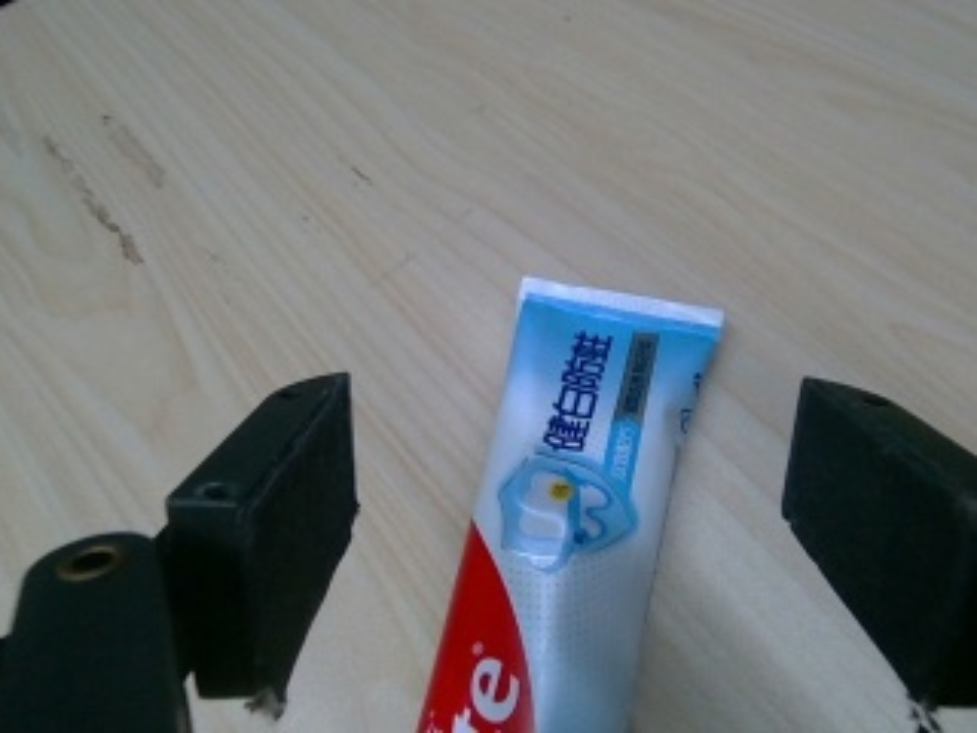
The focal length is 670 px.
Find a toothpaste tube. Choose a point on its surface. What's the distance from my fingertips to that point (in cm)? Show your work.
Where the fingertips would meet: at (558, 405), depth ~ 11.2 cm
Toothpaste tube: at (612, 349), depth ~ 18.6 cm
Ahead = object depth - fingertip depth = 18.6 - 11.2 = 7.4 cm
Right of the fingertips ~ 2.1 cm
Down from the fingertips ~ -1.1 cm
Total distance = sqrt(ahead**2 + right**2 + down**2) = sqrt(7.4**2 + 2.1**2 + (-1.1)**2) = 7.8 cm
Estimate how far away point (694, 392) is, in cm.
17.8
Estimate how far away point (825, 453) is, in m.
0.09
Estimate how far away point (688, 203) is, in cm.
22.3
